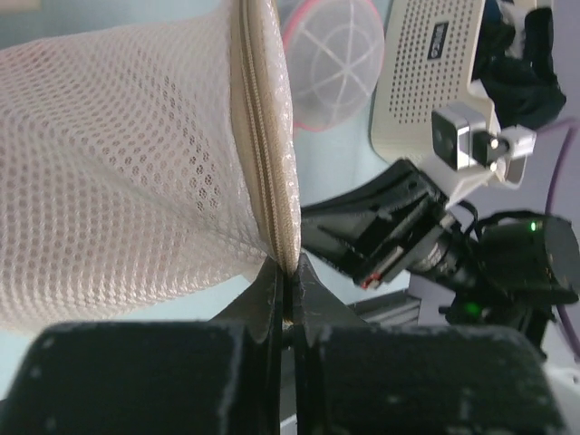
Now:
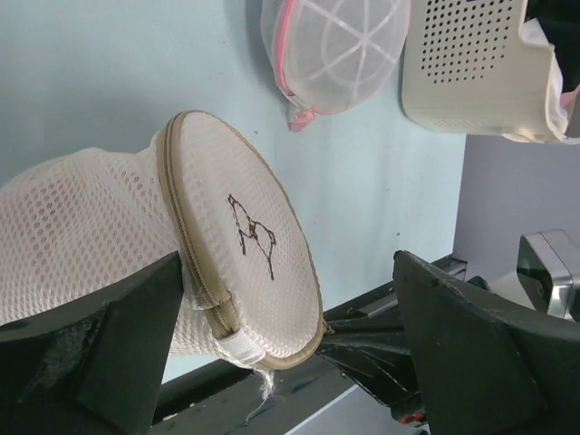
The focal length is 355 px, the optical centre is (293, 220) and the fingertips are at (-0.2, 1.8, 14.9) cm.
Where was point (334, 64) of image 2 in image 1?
[320, 86]
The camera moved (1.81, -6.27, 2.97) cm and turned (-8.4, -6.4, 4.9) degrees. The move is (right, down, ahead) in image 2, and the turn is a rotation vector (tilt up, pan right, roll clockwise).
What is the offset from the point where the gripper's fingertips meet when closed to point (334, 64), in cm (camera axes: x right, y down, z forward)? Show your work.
Match in image 1: (320, 86)
Lens distortion: small
Without the rotation = (320, 86) rotated by (8.4, 6.4, -4.9) degrees = (349, 16)
Shift in y = 16 - 64 = -48 px
Pixels from centre = 16 - 220 = -204 px
Depth = (focal length × move down - pixels from centre × move ahead) / shift = (355 × (-6.27) - (-204) × 2.97) / (-48) = (-2225.85 - (-605.88)) / (-48) = -1619.97 / (-48) = 33.7 cm
Right of the camera = (x - centre x) × depth / focal length = (334 - 293) × 33.7 / 355 = 3.9 cm
Down from the camera = (y - centre y) × depth / focal length = (64 - 220) × 33.7 / 355 = -14.8 cm
Offset = (right, down, depth) - fingertips = (3.9, -14.8, 33.7) - (-0.2, 1.8, 14.9) = (4.1, -16.6, 18.8) cm
Would closing now pinch that exact spot? no
